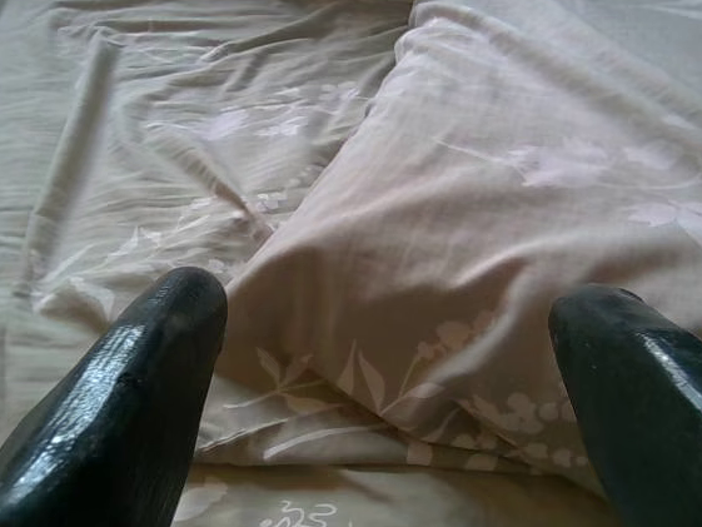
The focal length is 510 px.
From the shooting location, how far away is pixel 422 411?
27.1 cm

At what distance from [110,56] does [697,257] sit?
64.5 centimetres

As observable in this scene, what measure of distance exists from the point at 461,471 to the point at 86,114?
1.675 ft

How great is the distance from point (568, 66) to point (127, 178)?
0.384 metres

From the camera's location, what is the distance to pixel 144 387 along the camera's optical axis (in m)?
0.064

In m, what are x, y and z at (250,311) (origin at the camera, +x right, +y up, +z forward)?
(-0.060, -0.029, 0.301)

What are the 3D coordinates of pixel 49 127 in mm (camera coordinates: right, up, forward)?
(-313, 141, 523)

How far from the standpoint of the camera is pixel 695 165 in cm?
28.0

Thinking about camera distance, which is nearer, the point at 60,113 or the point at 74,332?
the point at 74,332

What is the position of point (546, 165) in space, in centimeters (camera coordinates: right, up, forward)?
(11.6, 5.8, 30.0)

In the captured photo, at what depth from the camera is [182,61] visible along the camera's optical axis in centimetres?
61.4

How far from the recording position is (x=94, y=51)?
0.624 meters

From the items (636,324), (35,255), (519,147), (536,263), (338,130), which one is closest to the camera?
(636,324)

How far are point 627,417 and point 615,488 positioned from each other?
13 mm

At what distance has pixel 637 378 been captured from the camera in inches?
2.86

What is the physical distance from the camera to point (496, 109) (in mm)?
350

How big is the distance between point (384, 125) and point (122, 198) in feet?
0.806

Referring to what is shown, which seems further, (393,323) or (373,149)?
(373,149)

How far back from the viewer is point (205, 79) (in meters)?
0.590

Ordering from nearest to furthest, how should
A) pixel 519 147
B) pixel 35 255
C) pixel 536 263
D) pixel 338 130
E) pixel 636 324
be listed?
pixel 636 324
pixel 536 263
pixel 519 147
pixel 35 255
pixel 338 130

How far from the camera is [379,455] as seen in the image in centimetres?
28.2

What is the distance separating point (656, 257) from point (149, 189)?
15.60 inches

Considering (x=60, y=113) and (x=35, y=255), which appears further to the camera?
(x=60, y=113)
